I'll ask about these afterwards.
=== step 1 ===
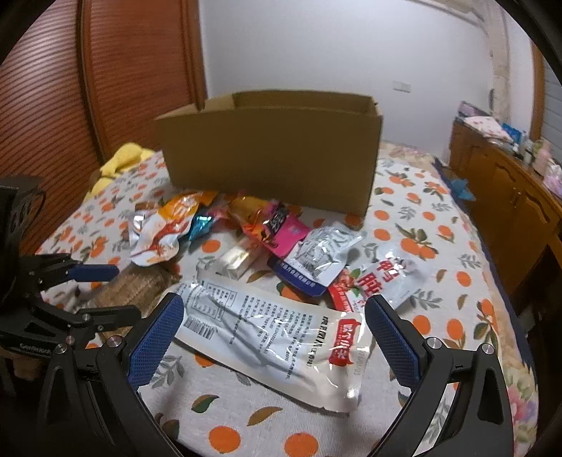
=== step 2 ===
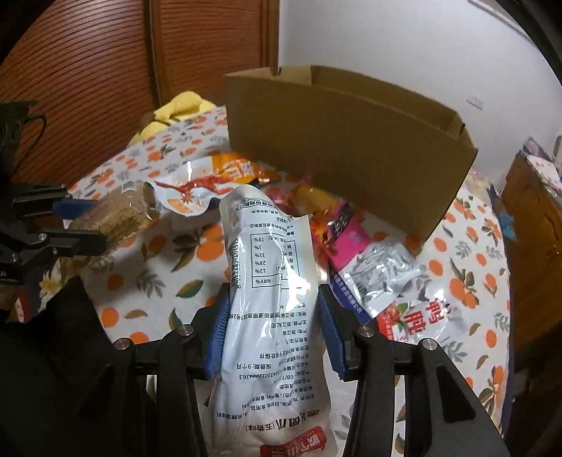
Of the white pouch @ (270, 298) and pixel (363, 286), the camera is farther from pixel (363, 286).
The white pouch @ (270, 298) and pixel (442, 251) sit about 21.8 centimeters from each other.
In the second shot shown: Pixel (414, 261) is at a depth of 17.4 centimeters.
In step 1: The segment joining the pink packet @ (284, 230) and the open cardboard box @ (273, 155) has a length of 8.5 centimeters.
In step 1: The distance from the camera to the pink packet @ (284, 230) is 22.8 centimeters.
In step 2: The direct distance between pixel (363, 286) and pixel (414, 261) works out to 5.9 centimeters.
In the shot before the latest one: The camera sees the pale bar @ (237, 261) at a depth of 19.1 centimeters.
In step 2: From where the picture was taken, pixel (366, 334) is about 6.9 centimeters away.
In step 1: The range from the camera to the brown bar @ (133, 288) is 15.8 centimeters.
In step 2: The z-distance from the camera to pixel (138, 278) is 17.0 centimeters.
